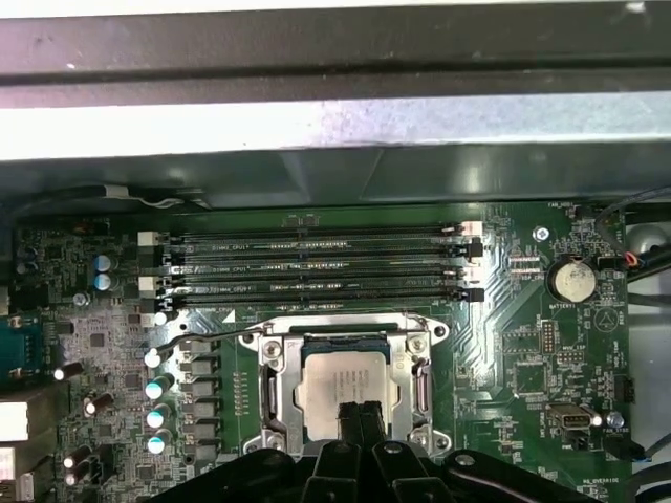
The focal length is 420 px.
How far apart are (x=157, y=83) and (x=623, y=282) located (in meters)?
0.233

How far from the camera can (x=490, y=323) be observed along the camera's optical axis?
0.683ft

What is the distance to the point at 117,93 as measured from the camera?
0.182 ft

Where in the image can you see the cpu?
[338,383]

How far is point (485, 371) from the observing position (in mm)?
208

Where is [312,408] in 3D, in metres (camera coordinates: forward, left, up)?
(0.199, 0.010, -0.072)

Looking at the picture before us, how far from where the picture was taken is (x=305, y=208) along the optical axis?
0.655 ft

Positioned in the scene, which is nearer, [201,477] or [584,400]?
[201,477]

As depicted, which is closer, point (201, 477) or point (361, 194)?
point (201, 477)

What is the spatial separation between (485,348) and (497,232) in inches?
2.31

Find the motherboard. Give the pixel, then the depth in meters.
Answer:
(524,346), 0.209 meters

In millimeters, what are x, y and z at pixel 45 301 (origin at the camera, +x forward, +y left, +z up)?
(204, 144, -22)

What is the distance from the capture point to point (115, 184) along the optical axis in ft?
0.524

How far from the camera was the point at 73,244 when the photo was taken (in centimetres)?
20.6

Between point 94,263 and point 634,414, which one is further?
point 634,414

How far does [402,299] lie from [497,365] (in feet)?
0.195

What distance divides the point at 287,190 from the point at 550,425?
17.6cm

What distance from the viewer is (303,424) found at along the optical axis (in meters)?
0.200

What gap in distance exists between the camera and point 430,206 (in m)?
0.202
